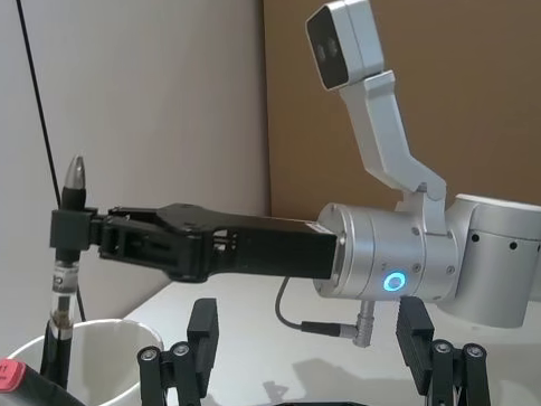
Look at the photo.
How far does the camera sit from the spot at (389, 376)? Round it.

39 cm.

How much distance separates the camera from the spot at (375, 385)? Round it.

It's roughly 38 cm from the lens.

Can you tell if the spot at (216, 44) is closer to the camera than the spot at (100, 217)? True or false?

False.

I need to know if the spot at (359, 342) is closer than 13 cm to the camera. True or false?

False.

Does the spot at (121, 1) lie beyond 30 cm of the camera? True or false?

True.

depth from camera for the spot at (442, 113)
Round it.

It's about 69 cm away.

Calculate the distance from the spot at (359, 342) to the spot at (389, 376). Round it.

Roughly 14 cm in a straight line.

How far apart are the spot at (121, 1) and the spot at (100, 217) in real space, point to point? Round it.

Roughly 34 cm.

